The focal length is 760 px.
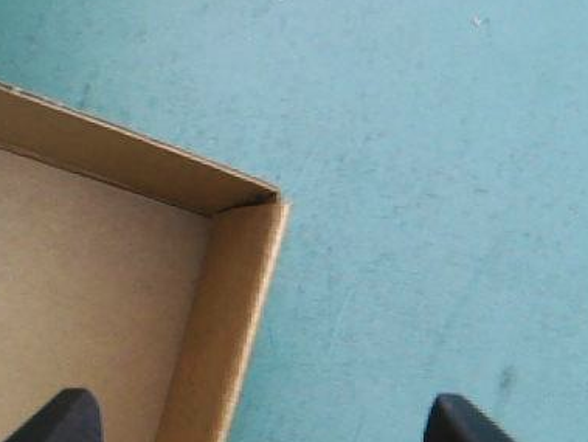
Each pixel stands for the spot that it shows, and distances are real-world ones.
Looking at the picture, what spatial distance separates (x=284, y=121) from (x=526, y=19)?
0.139 metres

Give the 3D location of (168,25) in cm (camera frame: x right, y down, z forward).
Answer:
(-5.6, -8.6, 34.0)

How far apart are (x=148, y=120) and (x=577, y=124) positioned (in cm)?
21.8

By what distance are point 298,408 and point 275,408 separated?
1.1 cm

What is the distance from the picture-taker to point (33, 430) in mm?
100

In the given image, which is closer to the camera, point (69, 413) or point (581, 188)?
point (69, 413)

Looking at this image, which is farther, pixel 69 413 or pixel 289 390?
pixel 289 390

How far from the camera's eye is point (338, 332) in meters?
0.352

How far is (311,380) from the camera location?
0.345 meters

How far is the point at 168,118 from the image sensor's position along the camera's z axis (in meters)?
0.335

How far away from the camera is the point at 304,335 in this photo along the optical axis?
1.137ft

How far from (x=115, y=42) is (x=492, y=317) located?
0.217m

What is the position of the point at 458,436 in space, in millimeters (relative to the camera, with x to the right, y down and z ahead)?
(22, 29, 104)

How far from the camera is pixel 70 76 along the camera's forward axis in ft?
1.067

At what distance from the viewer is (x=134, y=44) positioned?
334 millimetres

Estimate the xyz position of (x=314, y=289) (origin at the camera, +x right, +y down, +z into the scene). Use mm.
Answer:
(9, 31, 350)

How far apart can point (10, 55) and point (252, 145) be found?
0.109 meters

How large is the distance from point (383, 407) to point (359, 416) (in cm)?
1.3

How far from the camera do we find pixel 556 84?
0.399 meters

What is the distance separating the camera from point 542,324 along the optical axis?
383 millimetres
